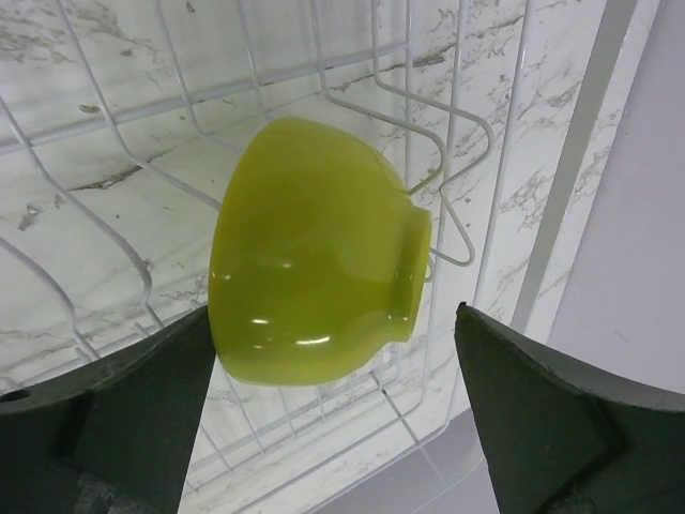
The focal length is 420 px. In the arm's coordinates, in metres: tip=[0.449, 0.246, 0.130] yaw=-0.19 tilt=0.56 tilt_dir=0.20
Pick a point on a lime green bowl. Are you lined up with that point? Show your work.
Lime green bowl: at (310, 268)
Where the gripper would land: (335, 316)
Gap right in the picture ~ -0.009 m
Gap up in the picture ~ 0.028 m
Picture right, in the arm's axes = (cos(yaw), sin(yaw)) = (cos(-0.19), sin(-0.19)) = (0.982, -0.189)
Picture up, in the arm's axes = (-sin(yaw), cos(yaw)) = (0.189, 0.982)
Move = gap right * picture right + gap up * picture up = -0.009 * (0.982, -0.189) + 0.028 * (0.189, 0.982) = (-0.004, 0.029) m
Goal = tip + move = (0.449, 0.246) + (-0.004, 0.029) = (0.445, 0.275) m
Length of the move = sqrt((-0.004)**2 + 0.029**2) = 0.029 m
Lined up (within 0.02 m)? 0.029 >= 0.02, so no
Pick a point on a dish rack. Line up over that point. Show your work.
Dish rack: at (126, 115)
Where the gripper would land: (335, 316)
Gap right in the picture ~ -0.039 m
Gap up in the picture ~ 0.046 m
Picture right, in the arm's axes = (cos(yaw), sin(yaw)) = (cos(-0.19), sin(-0.19)) = (0.982, -0.189)
Picture up, in the arm's axes = (-sin(yaw), cos(yaw)) = (0.189, 0.982)
Move = gap right * picture right + gap up * picture up = -0.039 * (0.982, -0.189) + 0.046 * (0.189, 0.982) = (-0.030, 0.053) m
Goal = tip + move = (0.449, 0.246) + (-0.030, 0.053) = (0.419, 0.299) m
Length of the move = sqrt((-0.030)**2 + 0.053**2) = 0.061 m
Lined up before the move (within 0.02 m)? 0.061 >= 0.02, so no
